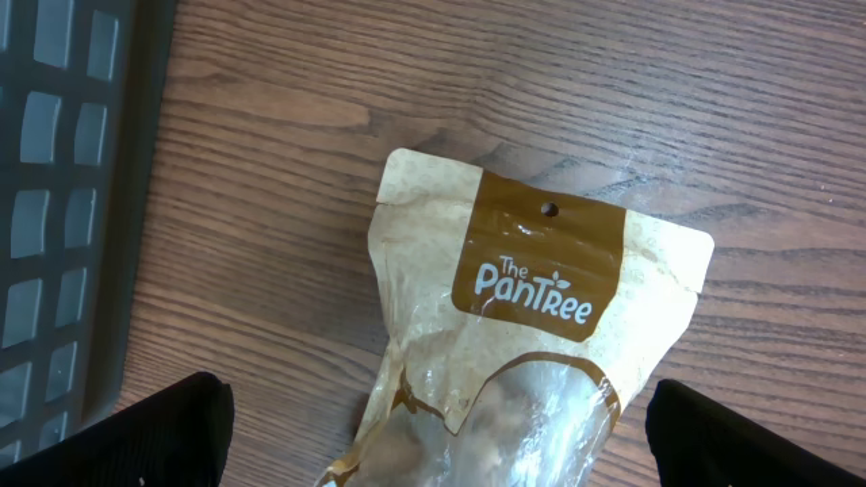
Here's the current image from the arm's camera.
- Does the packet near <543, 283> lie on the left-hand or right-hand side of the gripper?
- Right.
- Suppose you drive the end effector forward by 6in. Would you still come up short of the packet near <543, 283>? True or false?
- False.
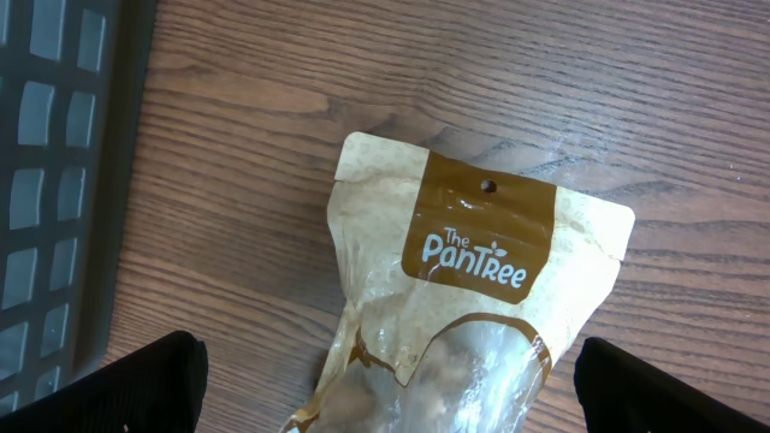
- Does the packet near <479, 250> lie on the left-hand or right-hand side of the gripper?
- Right.
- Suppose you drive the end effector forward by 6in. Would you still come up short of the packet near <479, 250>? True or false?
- False.
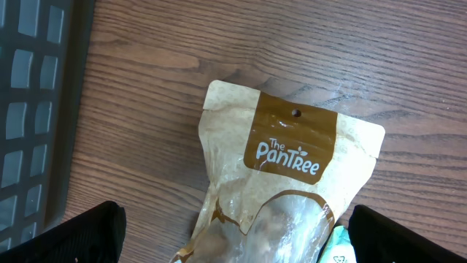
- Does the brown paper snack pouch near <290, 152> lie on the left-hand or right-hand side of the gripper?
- Right.
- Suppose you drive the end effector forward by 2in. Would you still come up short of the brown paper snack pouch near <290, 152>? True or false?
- True.
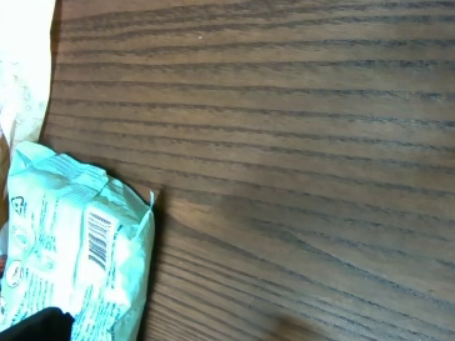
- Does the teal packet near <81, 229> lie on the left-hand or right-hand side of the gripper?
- Left.
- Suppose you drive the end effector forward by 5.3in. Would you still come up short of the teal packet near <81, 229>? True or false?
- False.
